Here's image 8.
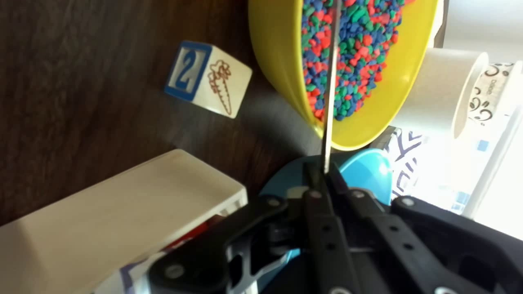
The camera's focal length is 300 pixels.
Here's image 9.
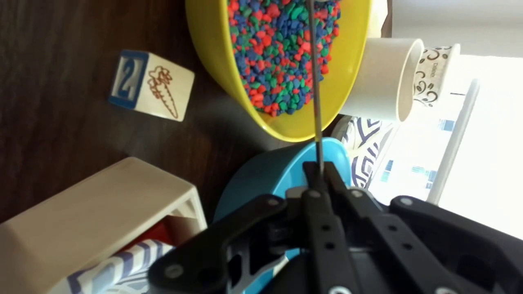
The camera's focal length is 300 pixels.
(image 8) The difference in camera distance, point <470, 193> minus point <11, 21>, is 90.1 cm.
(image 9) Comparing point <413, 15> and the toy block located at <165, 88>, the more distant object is point <413, 15>.
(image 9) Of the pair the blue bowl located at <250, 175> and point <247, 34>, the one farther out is the blue bowl located at <250, 175>.
